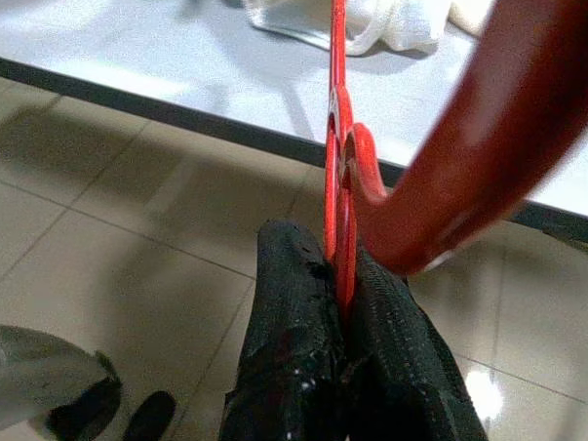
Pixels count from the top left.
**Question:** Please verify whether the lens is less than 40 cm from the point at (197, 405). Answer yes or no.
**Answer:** No

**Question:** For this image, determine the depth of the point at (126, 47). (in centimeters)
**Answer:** 21.6 cm

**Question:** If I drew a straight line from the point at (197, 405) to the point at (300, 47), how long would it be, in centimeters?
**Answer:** 74.9 cm

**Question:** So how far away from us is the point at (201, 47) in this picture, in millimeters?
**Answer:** 216 mm

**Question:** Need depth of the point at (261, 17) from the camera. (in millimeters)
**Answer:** 231 mm

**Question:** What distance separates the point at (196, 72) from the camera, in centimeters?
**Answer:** 20.4 cm

